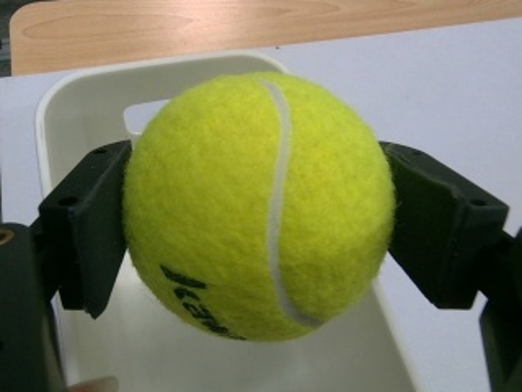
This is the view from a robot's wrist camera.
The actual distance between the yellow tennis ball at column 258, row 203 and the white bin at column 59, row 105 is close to 110mm.
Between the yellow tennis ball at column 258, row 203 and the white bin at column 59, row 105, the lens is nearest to the yellow tennis ball.
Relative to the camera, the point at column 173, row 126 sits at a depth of 64mm.
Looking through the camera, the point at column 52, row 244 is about 67mm away.
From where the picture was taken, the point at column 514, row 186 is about 268mm away.
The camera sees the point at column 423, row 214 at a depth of 85mm.
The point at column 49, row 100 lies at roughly 124mm from the camera.
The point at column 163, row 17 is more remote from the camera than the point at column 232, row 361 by 127mm.
